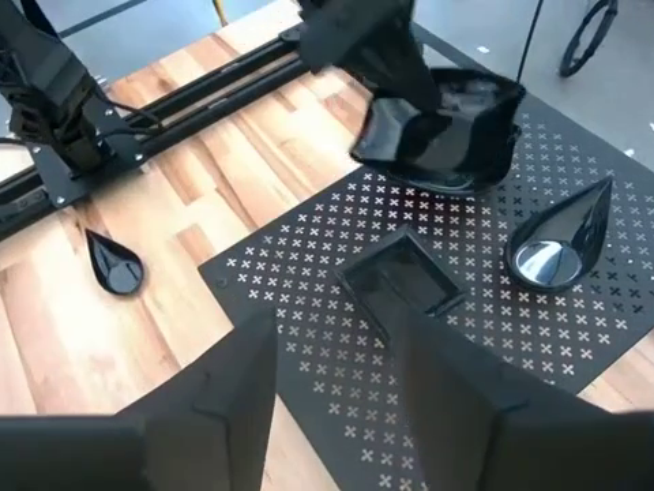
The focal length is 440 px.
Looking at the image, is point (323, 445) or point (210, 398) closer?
point (210, 398)

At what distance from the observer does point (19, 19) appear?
1.305 feet

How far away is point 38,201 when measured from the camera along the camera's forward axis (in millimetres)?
520

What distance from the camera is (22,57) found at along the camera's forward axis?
401 millimetres

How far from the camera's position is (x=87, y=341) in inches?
17.43

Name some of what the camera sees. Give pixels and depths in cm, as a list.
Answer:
- teardrop plate [557, 246]: 29.4 cm
- square plate [406, 277]: 29.5 cm

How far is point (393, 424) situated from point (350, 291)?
8.4 centimetres

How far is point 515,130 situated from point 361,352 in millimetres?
204

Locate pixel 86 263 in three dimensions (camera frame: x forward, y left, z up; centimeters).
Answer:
(49.2, 27.7, -2.1)

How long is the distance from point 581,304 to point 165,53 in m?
2.241

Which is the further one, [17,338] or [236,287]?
[17,338]

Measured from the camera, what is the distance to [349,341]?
292 millimetres

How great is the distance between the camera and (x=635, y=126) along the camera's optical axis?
164.9cm

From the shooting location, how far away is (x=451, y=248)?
325 mm

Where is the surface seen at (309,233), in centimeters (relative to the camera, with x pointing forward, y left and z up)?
(33.6, 1.3, 0.9)

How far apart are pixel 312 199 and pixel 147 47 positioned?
219.9cm

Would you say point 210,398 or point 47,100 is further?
point 47,100

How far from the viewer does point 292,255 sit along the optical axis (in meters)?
0.328
